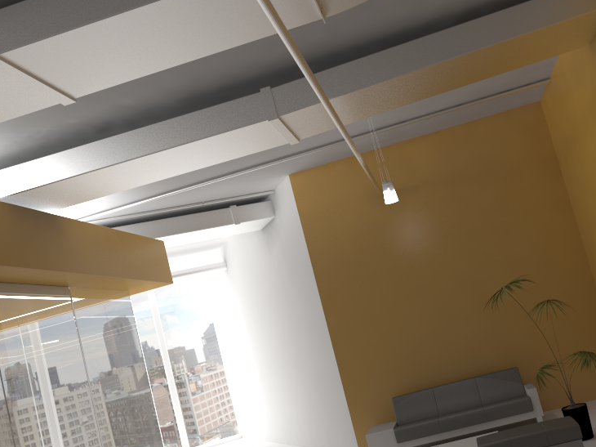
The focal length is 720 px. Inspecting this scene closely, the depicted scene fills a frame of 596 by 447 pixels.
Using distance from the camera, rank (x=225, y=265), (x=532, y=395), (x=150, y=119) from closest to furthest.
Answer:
(x=150, y=119)
(x=532, y=395)
(x=225, y=265)

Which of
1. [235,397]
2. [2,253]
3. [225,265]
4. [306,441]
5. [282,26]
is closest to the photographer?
[282,26]

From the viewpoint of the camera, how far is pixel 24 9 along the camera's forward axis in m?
4.87

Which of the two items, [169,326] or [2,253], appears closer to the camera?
[2,253]

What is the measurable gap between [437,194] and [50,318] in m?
5.81

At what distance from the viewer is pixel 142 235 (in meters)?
11.9

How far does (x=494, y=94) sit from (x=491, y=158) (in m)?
1.29

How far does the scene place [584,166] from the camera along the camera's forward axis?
916cm

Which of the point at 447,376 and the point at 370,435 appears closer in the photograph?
the point at 370,435

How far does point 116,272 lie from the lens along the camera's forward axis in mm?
9642

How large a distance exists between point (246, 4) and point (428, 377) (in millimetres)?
7287

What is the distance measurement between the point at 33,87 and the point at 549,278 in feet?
25.8

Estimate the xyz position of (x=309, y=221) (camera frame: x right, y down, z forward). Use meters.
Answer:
(0.19, -0.02, 11.44)

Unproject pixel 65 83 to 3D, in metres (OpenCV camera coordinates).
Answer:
(-1.72, -1.03, 5.53)

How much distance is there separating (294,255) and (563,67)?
17.1ft

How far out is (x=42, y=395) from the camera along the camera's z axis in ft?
26.6

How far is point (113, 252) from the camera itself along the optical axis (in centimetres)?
974

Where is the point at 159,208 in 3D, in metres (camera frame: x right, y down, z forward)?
(-2.20, -0.23, 11.70)

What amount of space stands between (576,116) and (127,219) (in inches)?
276

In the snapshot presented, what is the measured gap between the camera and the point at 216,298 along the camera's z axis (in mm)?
18119

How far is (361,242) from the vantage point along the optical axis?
11.2 meters

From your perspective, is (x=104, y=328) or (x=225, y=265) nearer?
(x=104, y=328)

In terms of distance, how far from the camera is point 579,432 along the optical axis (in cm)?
683
